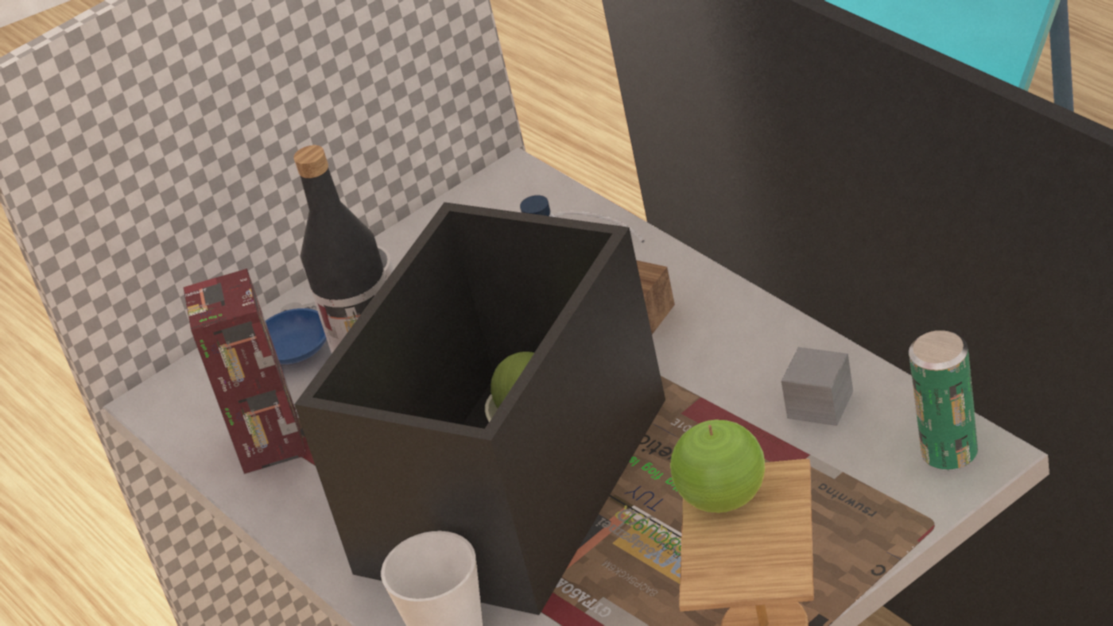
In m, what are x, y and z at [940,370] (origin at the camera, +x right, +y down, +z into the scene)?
(0.346, 0.052, 2.128)

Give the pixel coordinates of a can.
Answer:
(944,399)

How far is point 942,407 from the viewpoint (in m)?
2.156

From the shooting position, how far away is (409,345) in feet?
7.426

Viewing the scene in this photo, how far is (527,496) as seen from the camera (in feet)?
6.913

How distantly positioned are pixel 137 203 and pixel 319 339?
24.4 cm

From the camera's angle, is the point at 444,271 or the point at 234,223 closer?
the point at 444,271

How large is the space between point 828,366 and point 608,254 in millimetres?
252

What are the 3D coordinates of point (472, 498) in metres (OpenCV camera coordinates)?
(-0.074, 0.164, 2.092)

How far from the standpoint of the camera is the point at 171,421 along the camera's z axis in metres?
2.480

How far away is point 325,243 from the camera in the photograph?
2306mm

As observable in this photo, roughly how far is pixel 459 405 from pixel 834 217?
0.503 m

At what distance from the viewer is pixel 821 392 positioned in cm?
226.3

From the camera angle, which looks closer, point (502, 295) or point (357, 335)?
point (357, 335)

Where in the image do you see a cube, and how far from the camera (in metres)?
[817, 386], 2.260 metres

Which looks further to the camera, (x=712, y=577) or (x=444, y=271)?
(x=444, y=271)

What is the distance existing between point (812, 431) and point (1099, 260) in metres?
0.318

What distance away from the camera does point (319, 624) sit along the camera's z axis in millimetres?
2871

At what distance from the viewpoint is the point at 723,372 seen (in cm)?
237.8
